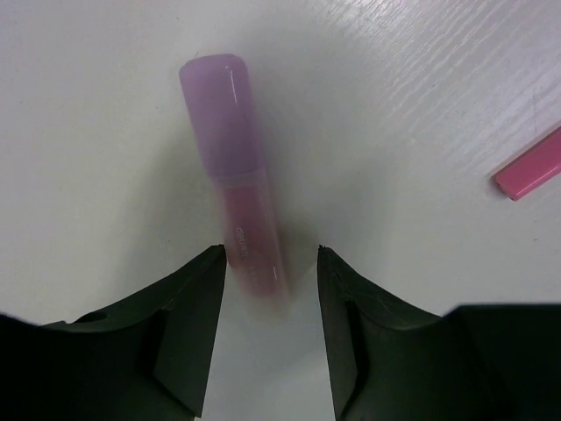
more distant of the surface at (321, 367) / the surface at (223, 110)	surface at (321, 367)
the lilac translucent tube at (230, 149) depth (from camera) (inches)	5.0
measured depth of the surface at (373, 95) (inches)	5.0
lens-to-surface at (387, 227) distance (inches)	5.8
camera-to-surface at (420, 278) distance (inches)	6.1
